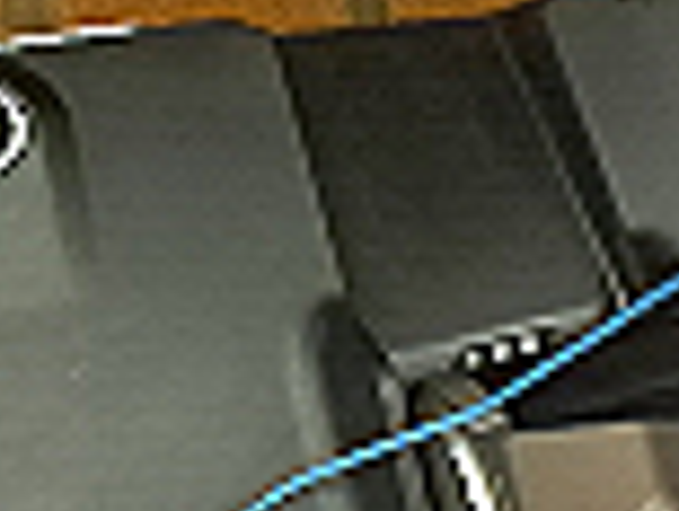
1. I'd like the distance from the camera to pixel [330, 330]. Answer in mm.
Approximately 444mm.
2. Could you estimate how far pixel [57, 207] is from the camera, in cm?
Close to 43.6cm.
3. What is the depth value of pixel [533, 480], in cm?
The depth is 33.6cm.
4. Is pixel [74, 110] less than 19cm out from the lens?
nope
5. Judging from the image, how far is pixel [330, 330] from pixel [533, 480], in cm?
14.9cm or so.
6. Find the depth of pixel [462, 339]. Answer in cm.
The depth is 48.4cm.
